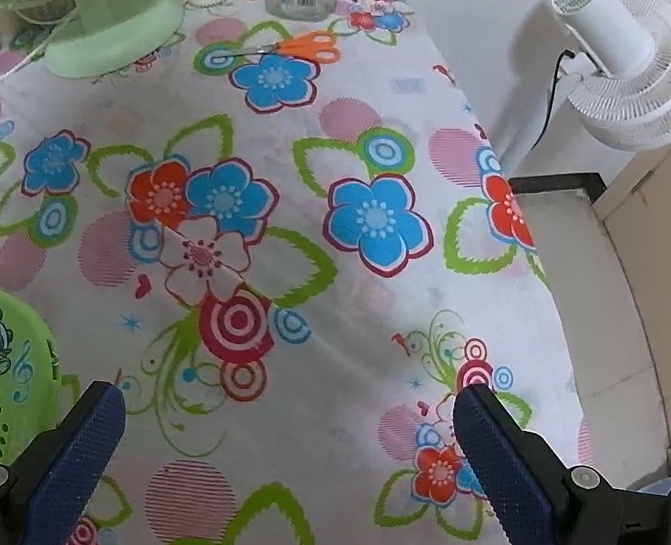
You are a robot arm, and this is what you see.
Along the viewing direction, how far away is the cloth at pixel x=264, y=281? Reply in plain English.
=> Relative to the camera, the cloth at pixel x=264, y=281 sits at a depth of 0.286 m.
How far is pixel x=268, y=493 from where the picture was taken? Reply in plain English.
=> The photo places pixel x=268, y=493 at a depth of 0.231 m.
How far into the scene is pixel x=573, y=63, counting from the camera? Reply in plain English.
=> The estimated depth of pixel x=573, y=63 from the camera is 0.515 m.
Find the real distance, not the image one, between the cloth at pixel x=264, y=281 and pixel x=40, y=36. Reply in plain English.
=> The distance from the cloth at pixel x=264, y=281 to pixel x=40, y=36 is 0.472 m.
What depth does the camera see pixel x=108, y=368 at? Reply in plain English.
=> The depth of pixel x=108, y=368 is 0.250 m.
